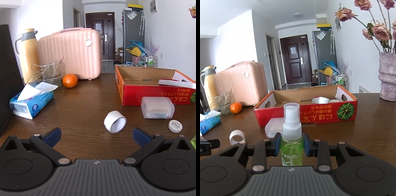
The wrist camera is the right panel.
How much distance lies between pixel 247,23 and the green spray bottle @ 291,144, point to point? Use a full sentence. -> The estimated distance from the green spray bottle @ 291,144 to pixel 247,23 is 3.27 m.
Distance, pixel 292,131 to pixel 358,71? Use a full sentence. -> The vector from pixel 292,131 to pixel 358,71 has a length of 1.58 m.
How far does pixel 247,33 sit from pixel 325,79? Use a full sentence. -> In the real scene, pixel 325,79 and pixel 247,33 are separated by 2.38 m, point to point.
Estimate the distance between the camera and pixel 280,63. Use a full sentence. -> The z-distance from the camera to pixel 280,63 is 4.37 m.
